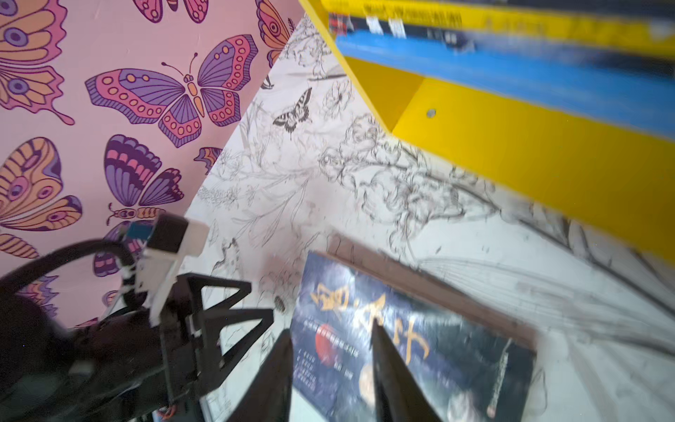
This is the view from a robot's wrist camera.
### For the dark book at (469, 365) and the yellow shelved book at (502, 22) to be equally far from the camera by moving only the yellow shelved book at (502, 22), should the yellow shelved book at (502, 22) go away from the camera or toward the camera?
away from the camera

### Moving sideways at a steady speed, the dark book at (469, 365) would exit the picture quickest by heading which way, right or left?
right

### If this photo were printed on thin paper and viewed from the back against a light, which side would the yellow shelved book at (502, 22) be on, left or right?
left

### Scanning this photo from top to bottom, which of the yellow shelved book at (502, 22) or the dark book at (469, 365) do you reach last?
the dark book

